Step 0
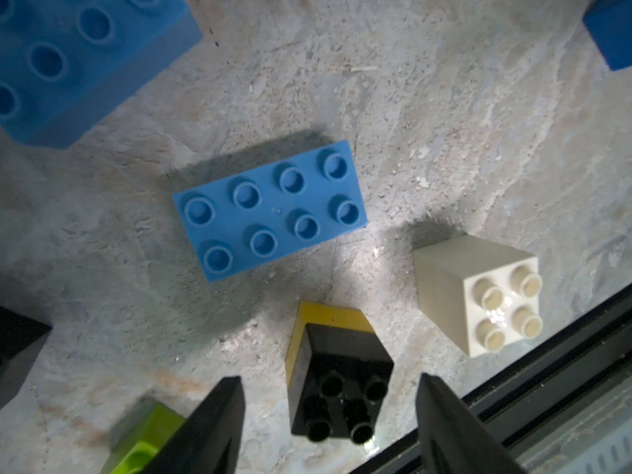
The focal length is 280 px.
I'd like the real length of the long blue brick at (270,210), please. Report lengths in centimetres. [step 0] 6.3 cm
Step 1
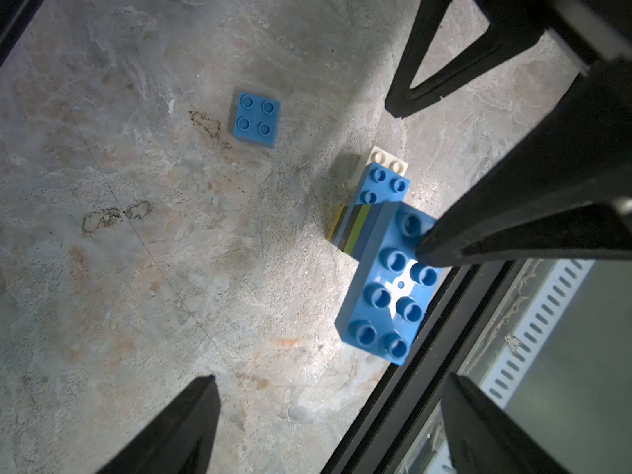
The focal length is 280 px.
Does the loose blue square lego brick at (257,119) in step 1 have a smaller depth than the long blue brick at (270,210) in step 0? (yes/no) No
